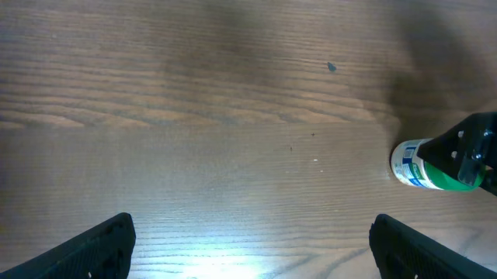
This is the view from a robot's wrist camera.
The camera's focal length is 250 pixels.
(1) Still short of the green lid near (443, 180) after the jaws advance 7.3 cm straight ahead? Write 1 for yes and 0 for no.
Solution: 1
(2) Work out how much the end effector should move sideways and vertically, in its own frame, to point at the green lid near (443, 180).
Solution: 215 mm to the right / 91 mm down
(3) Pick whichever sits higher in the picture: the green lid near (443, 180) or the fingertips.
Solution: the green lid near (443, 180)
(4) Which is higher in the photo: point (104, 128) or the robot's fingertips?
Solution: point (104, 128)
